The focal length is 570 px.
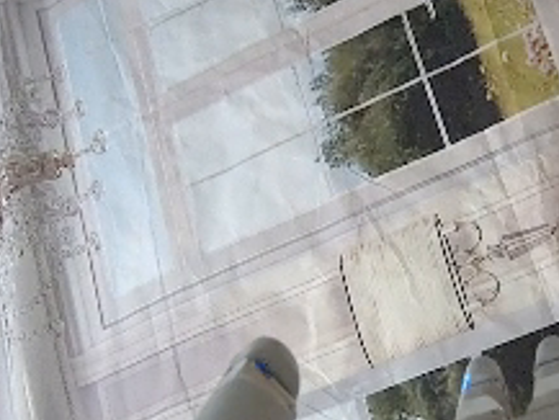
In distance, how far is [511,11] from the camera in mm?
566

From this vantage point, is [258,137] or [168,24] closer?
[258,137]

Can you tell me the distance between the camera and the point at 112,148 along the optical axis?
0.764m

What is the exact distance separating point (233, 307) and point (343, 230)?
14.3 centimetres

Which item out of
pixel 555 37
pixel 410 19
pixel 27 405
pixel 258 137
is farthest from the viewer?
pixel 27 405

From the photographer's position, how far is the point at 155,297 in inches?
27.11

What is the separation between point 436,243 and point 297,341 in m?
0.171

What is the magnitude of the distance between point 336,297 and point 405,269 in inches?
3.05

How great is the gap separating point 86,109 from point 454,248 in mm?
487

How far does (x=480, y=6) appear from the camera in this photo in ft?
1.916

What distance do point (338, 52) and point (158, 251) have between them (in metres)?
0.287

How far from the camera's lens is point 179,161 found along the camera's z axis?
71.2cm

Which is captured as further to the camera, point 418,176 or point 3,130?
point 3,130

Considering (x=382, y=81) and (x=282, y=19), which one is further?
(x=282, y=19)

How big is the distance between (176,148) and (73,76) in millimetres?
183

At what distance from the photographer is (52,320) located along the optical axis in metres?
0.743

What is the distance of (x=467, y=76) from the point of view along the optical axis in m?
0.576

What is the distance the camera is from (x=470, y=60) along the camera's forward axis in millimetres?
578

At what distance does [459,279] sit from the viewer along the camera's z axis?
1.758ft

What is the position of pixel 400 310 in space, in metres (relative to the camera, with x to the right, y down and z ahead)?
(0.121, 0.092, 0.555)

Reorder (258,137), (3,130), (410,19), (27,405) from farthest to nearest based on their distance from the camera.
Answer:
(3,130) → (27,405) → (258,137) → (410,19)

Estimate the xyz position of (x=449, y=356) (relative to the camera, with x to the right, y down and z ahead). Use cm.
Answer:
(16.3, 13.0, 52.4)

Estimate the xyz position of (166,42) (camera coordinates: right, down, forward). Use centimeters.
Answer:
(-12.3, -17.9, 75.7)
